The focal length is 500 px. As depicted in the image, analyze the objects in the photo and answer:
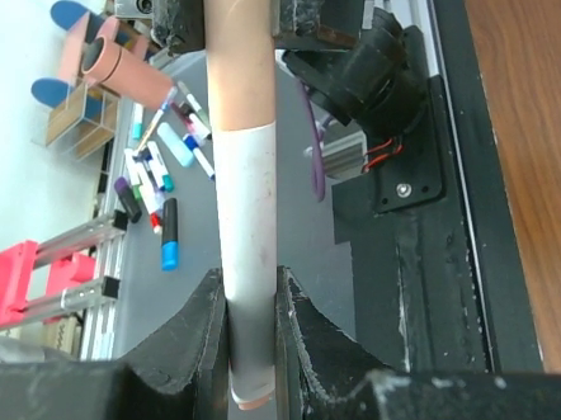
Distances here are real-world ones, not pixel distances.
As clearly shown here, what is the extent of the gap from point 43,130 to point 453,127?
93.13 inches

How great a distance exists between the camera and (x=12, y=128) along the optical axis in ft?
7.500

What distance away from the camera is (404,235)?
45.5cm

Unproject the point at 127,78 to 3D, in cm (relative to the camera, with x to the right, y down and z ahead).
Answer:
(-23.4, -20.2, 75.5)

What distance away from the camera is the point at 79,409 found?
0.106 feet

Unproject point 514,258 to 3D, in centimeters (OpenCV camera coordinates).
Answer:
(18.2, 3.7, 39.3)

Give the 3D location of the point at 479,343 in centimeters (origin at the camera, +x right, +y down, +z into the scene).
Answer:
(15.2, 10.2, 38.7)

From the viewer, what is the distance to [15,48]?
94.47 inches

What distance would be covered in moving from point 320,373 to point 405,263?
390 millimetres

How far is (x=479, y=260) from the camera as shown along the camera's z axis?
410mm

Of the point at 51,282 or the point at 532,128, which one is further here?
the point at 51,282

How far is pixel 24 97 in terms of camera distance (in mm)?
2372

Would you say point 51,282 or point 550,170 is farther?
point 51,282

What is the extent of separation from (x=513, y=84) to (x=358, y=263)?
0.683ft

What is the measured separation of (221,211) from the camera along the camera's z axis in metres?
0.108

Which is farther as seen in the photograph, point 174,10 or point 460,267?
point 460,267

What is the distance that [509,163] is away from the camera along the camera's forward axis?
1.382ft

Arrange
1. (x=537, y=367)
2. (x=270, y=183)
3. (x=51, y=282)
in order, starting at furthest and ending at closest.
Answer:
1. (x=51, y=282)
2. (x=537, y=367)
3. (x=270, y=183)

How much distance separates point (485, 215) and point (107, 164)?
2358 millimetres

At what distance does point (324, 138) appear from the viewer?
0.559 meters

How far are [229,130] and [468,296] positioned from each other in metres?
0.357

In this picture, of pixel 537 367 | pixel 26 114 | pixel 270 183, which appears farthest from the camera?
pixel 26 114

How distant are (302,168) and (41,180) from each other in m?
2.122
